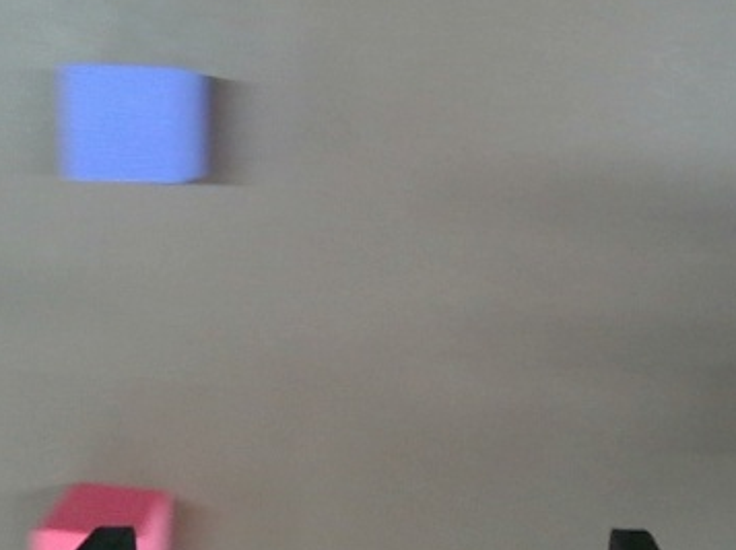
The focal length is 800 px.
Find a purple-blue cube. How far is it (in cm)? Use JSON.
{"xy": [135, 120], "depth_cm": 41.7}
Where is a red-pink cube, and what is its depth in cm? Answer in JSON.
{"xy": [89, 505], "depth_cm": 49.6}
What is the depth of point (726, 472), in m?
0.547
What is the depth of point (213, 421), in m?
0.515
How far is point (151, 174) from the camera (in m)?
0.424
